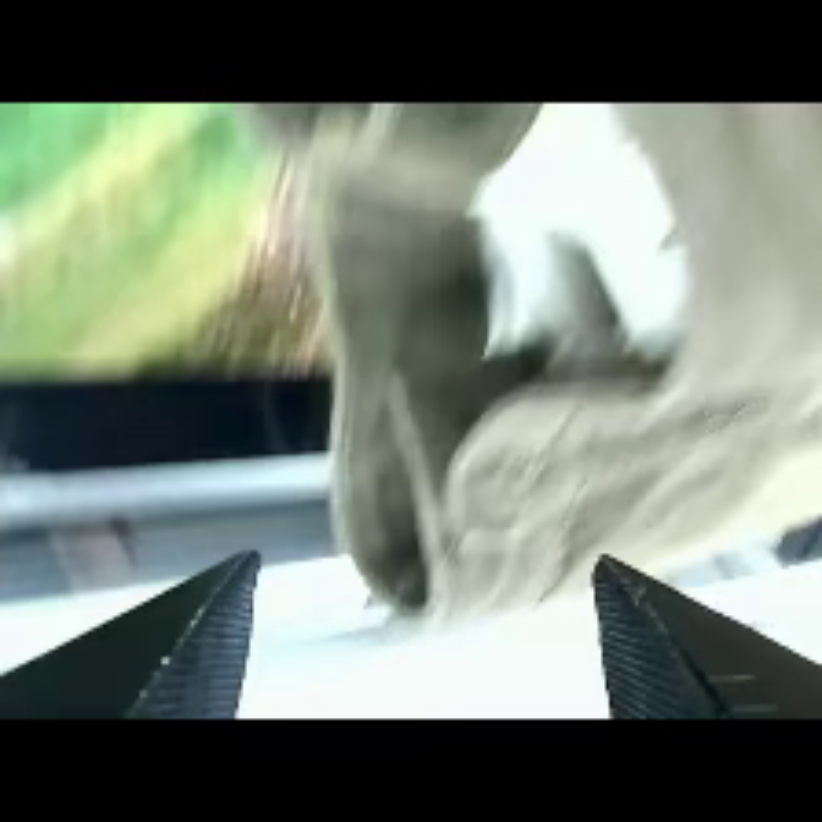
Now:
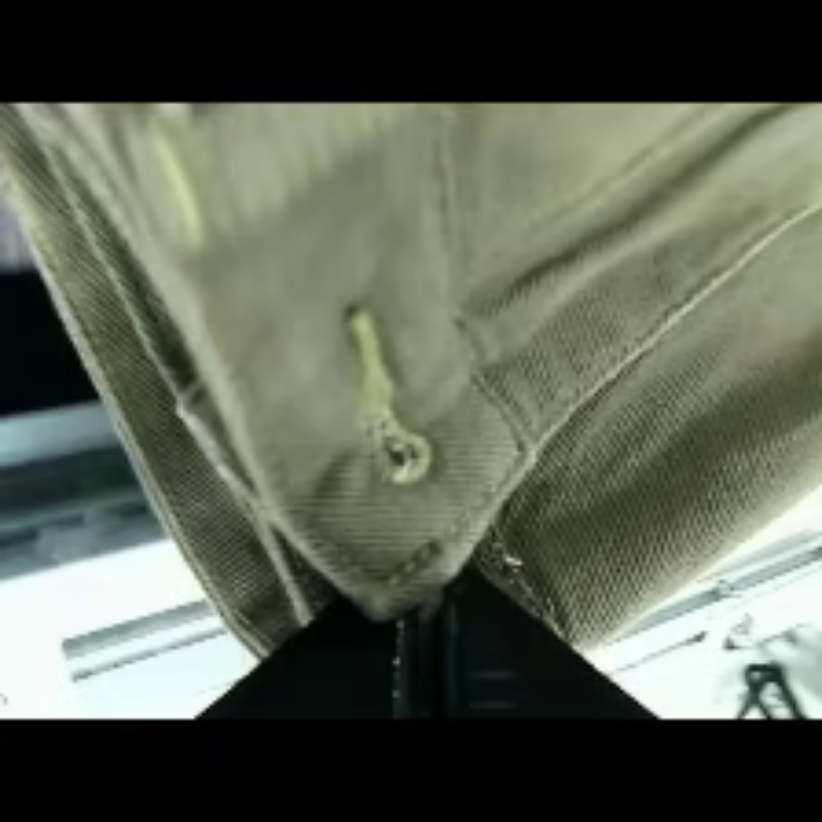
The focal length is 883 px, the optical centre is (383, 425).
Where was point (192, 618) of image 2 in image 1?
[323, 622]
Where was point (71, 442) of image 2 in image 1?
[302, 492]
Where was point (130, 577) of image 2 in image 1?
[299, 588]
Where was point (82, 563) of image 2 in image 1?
[274, 574]
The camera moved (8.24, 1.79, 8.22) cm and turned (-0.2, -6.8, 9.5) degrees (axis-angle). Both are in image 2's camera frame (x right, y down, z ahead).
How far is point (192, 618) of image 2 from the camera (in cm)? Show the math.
Match in image 1: (323, 622)
Lens distortion: small
Without the rotation = (323, 622) rotated by (0.2, 6.8, -9.5) degrees = (461, 618)
Shift in x = 461 - 192 = 269 px
Pixels from centre = 461 - 383 = 78 px
Depth = (focal length * move right - pixels from centre * move ahead) / shift = (883 * 8.24 - 78 * 8.22) / 269 = (7275.92 - 641.16) / 269 = 6634.76 / 269 = 24.7 cm
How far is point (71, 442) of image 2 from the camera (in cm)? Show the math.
Match in image 1: (302, 492)
Lens distortion: small
Without the rotation = (302, 492) rotated by (0.2, 6.8, -9.5) degrees = (418, 492)
Shift in x = 418 - 71 = 347 px
Pixels from centre = 418 - 383 = 35 px
Depth = (focal length * move right - pixels from centre * move ahead) / shift = (883 * 8.24 - 35 * 8.22) / 347 = (7275.92 - 287.7) / 347 = 6988.22 / 347 = 20.1 cm
